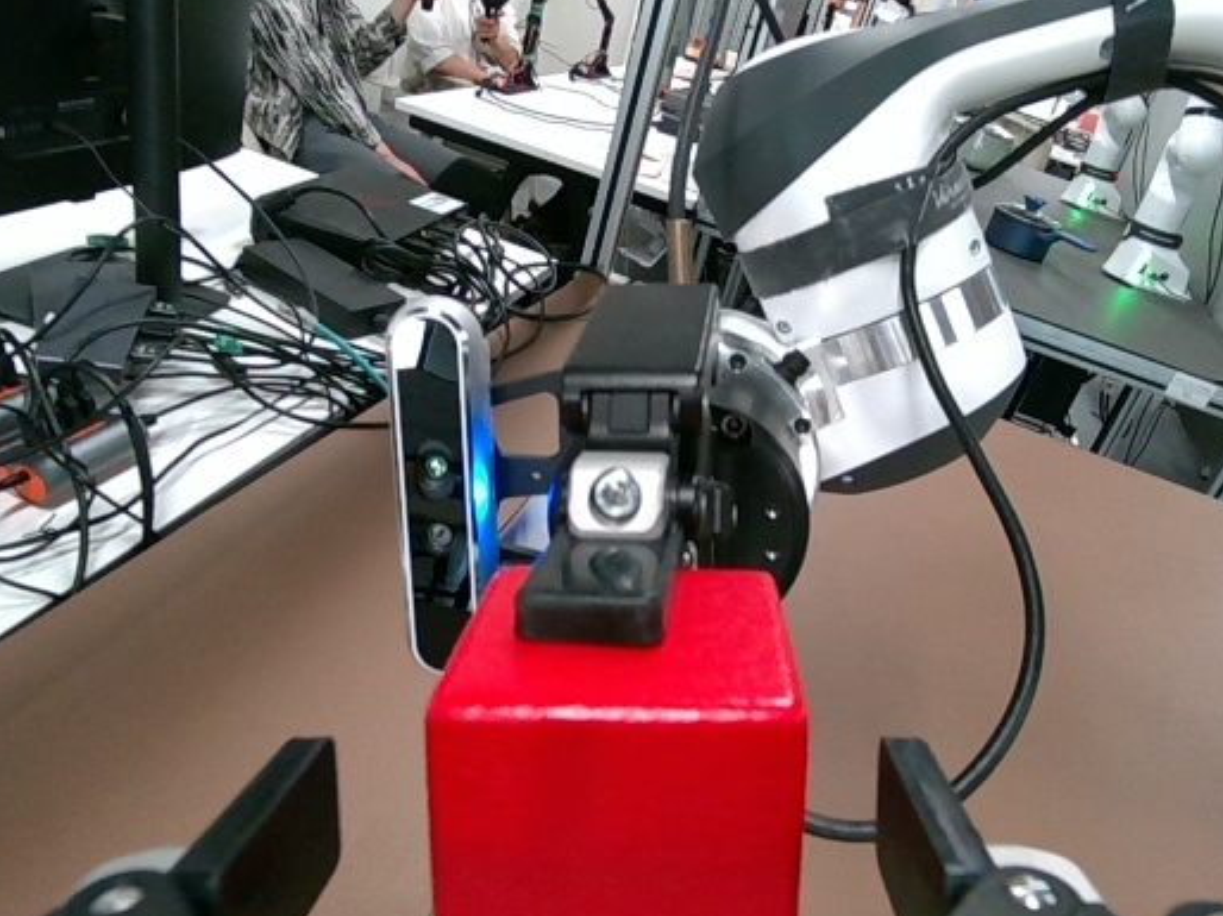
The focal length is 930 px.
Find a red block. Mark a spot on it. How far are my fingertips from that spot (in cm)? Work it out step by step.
Where the fingertips would meet: at (611, 758), depth ≈ 16.4 cm
Red block: at (617, 791), depth ≈ 14.2 cm
Forward = object depth − fingertip depth = 14.2 − 16.4 = -2.2 cm
Right of the fingertips ≈ 0.2 cm
Down from the fingertips ≈ -0.3 cm
Total distance = √(forward² + right² + down²) = √((-2.2)² + 0.2² + (-0.3)²) = 2.2 cm
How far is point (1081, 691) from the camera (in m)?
0.79
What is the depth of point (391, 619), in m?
0.65
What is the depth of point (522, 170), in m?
2.23
